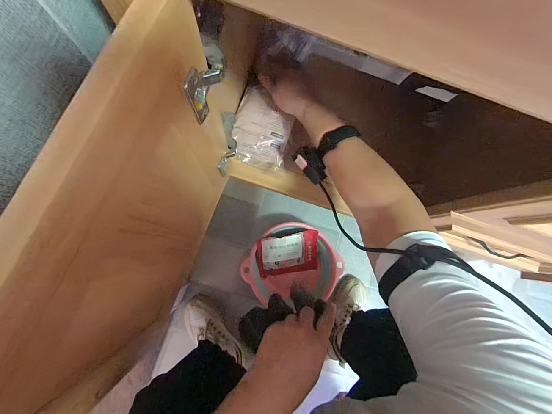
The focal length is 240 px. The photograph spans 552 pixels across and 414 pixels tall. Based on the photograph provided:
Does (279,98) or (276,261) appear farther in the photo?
(276,261)

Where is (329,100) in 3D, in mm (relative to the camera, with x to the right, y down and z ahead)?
(100, -200, 446)

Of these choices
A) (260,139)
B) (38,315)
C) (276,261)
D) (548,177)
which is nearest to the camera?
(38,315)

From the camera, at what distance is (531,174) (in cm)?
25.1

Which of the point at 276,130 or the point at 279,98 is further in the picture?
the point at 276,130

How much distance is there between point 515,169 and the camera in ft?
0.868

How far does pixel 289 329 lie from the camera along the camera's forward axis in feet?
0.970

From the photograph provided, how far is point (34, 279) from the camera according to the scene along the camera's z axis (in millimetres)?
121

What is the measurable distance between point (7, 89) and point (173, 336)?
2.503ft

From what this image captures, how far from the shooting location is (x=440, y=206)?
35.4cm

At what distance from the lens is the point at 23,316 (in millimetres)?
123

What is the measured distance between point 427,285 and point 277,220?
632 mm

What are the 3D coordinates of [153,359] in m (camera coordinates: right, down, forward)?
(-0.366, 0.456, 0.709)

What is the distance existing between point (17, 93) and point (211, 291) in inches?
28.44

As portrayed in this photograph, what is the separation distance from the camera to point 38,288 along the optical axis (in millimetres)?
126

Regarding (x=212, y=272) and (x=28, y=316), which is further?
(x=212, y=272)

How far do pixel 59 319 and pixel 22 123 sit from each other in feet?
0.409

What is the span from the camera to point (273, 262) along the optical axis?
749 mm

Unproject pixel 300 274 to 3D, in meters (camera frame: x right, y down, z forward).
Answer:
(0.082, 0.222, 0.785)

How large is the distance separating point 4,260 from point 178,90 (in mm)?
145

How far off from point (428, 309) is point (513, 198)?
0.170 m

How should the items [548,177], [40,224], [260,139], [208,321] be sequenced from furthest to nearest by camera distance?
[208,321]
[260,139]
[548,177]
[40,224]

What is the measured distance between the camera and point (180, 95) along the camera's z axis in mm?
189
